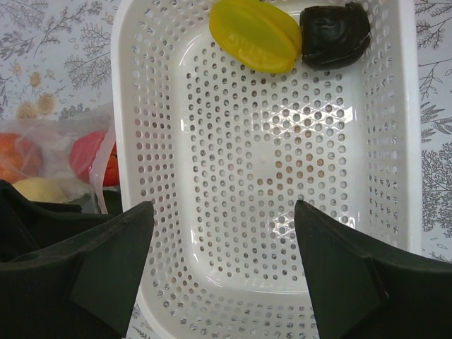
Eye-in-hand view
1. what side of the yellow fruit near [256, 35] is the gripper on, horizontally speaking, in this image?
left
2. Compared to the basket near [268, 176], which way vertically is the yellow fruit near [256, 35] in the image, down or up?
up
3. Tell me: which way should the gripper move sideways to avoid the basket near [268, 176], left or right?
left
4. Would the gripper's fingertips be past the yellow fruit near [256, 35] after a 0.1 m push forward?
No
